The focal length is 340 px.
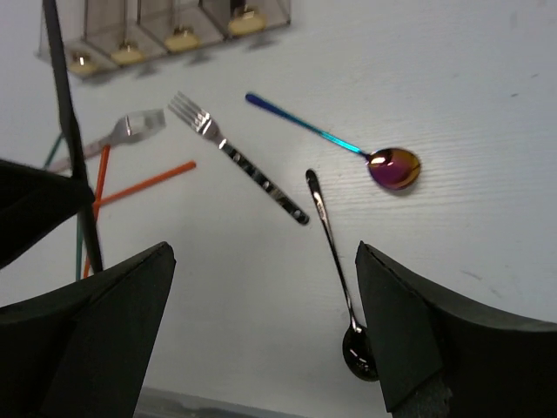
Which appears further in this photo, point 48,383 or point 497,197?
point 497,197

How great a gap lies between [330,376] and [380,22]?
0.35 m

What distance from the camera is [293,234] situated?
350 mm

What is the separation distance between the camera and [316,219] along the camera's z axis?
0.34 meters

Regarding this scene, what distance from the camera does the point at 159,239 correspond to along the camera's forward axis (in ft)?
1.34

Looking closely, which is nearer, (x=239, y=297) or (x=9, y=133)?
(x=239, y=297)

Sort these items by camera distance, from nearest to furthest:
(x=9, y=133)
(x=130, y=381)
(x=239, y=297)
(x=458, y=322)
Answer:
(x=458, y=322)
(x=130, y=381)
(x=239, y=297)
(x=9, y=133)

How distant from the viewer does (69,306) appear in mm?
78

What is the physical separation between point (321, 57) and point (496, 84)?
0.17 m

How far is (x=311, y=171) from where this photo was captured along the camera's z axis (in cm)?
34.8

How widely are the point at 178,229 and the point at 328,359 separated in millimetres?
218

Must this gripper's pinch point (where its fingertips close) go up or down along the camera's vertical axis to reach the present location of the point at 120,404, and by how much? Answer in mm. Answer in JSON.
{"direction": "down", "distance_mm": 41}

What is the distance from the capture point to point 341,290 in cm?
32.8

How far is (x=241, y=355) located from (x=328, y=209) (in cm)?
17.8

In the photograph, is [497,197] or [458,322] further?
[497,197]

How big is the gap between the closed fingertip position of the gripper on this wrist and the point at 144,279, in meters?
0.05

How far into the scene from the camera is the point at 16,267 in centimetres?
49.2

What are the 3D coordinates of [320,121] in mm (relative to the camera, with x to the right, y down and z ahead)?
(43, -96, 353)

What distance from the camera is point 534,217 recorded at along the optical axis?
279 mm

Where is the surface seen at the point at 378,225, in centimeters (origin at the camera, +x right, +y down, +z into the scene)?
(9.4, 1.0, 32.2)

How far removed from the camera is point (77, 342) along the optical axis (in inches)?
3.14

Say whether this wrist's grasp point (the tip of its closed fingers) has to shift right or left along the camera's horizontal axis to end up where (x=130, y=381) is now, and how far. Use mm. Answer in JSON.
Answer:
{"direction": "left", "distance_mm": 41}

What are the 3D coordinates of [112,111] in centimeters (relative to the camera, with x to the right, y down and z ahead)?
(-22.3, -13.7, 45.5)

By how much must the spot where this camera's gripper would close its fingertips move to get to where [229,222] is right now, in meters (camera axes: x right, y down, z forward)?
(-0.048, -0.007, 0.228)

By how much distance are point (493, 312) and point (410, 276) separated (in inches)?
1.13

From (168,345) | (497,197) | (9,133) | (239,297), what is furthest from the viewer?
(9,133)

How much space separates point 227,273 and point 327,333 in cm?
12.3
